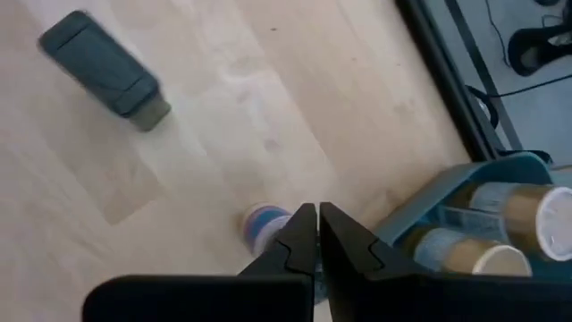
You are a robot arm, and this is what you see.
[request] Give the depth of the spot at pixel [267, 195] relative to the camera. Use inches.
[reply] The depth is 10.5 inches.
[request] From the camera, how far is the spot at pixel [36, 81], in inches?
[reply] 8.3 inches, roughly.
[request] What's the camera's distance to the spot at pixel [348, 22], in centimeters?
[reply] About 29.1 centimeters.
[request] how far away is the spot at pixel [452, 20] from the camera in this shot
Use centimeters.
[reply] 139.8 centimeters or so.
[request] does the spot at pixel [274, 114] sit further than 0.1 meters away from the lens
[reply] yep
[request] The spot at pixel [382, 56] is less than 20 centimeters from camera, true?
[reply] nope
